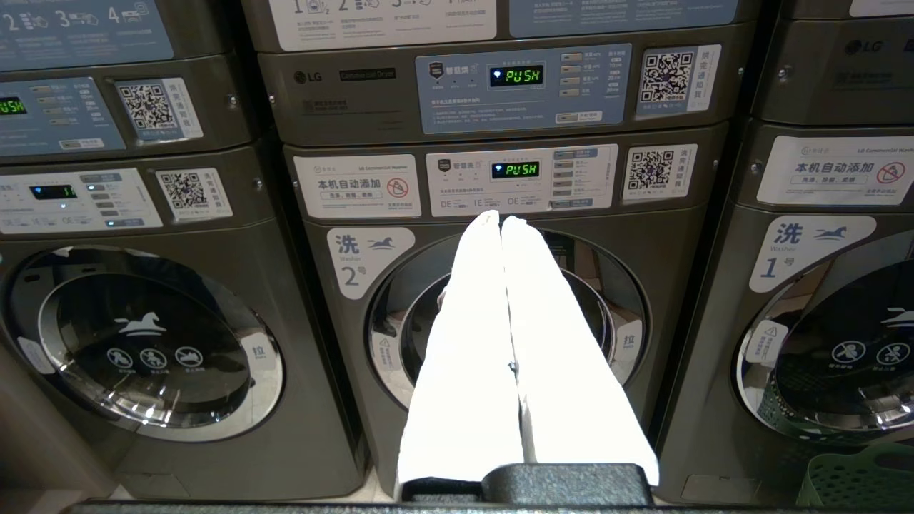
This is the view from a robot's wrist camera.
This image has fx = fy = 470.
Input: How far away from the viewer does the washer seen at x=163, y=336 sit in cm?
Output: It's roughly 94.6 cm from the lens.
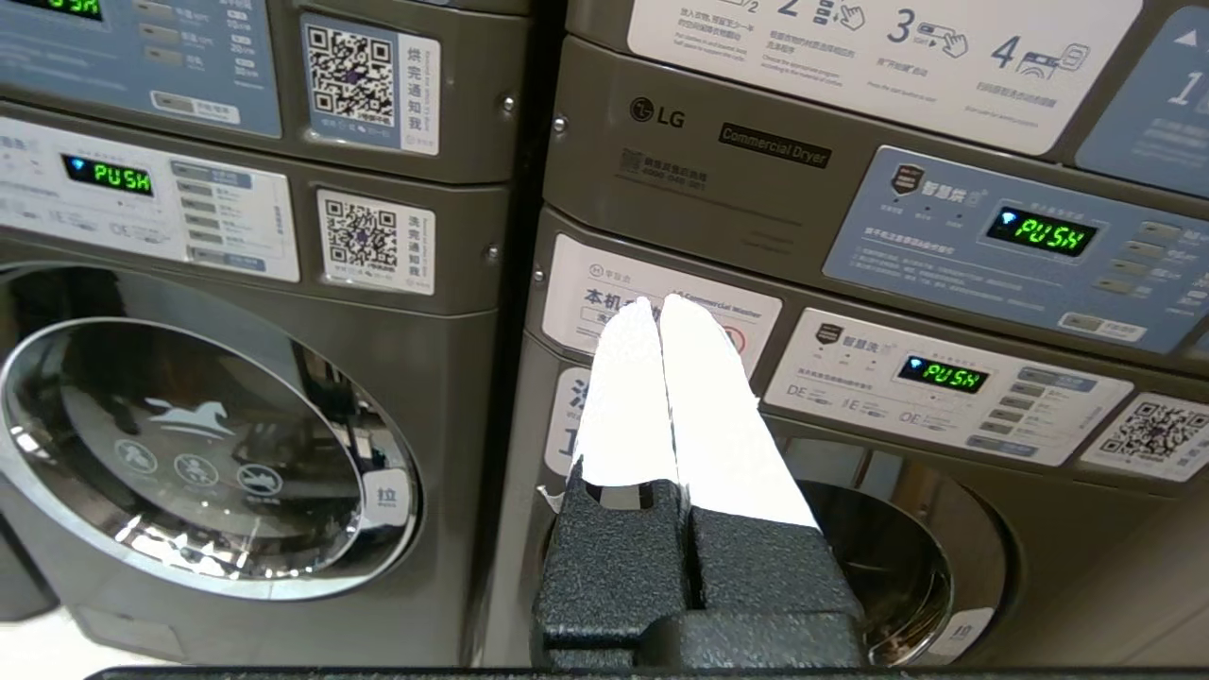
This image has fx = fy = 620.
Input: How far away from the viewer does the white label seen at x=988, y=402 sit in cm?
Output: It's roughly 53.1 cm from the lens.
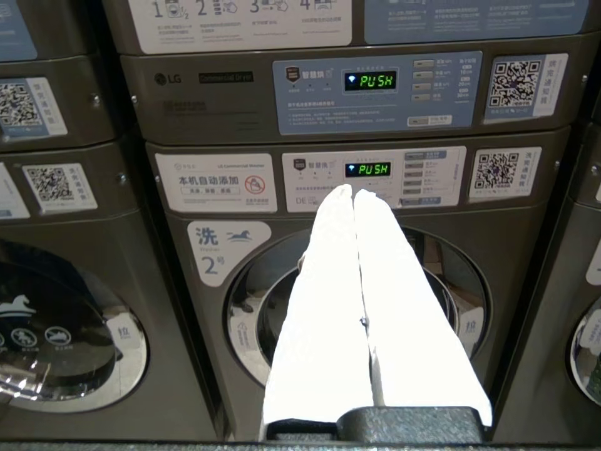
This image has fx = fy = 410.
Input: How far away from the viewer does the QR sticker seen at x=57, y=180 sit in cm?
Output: It's roughly 68.1 cm from the lens.
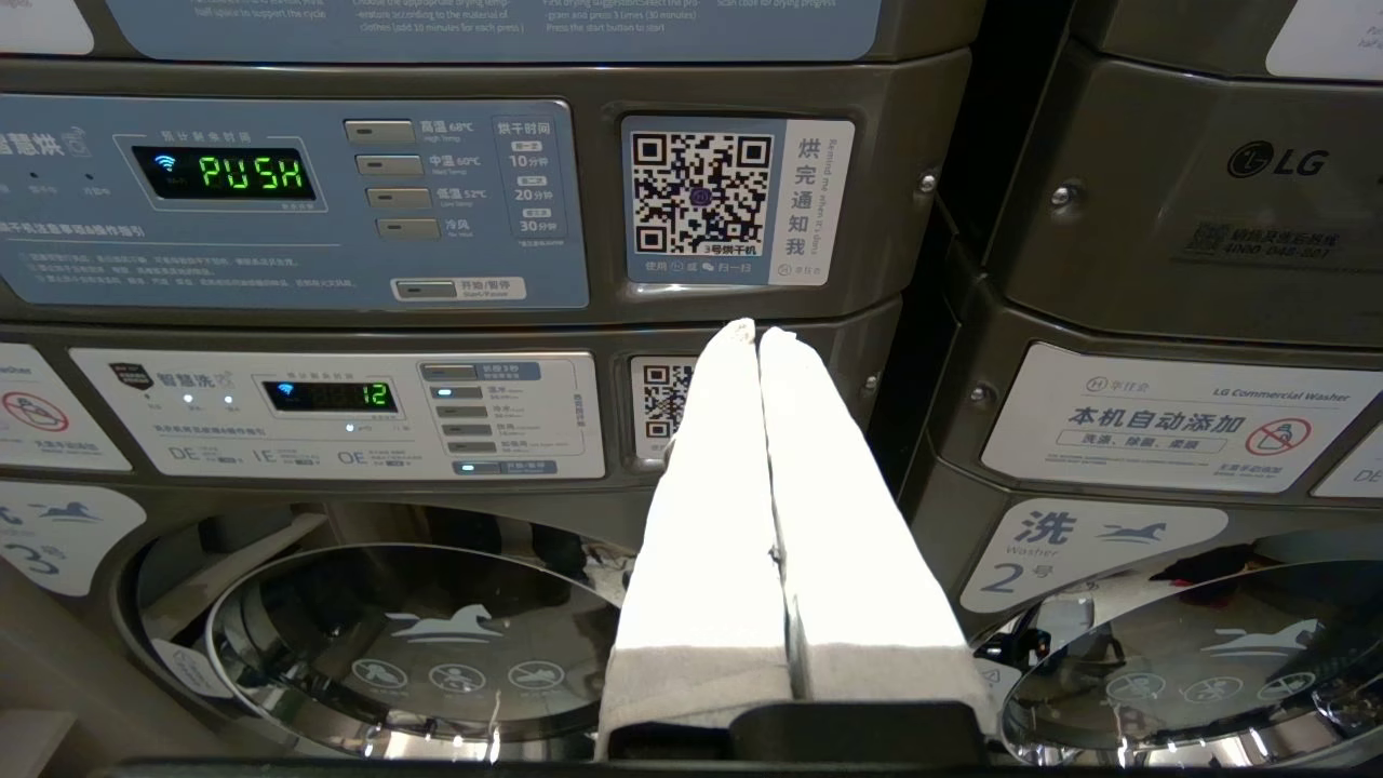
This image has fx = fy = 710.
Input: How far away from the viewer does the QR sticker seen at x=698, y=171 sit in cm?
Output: It's roughly 31.6 cm from the lens.
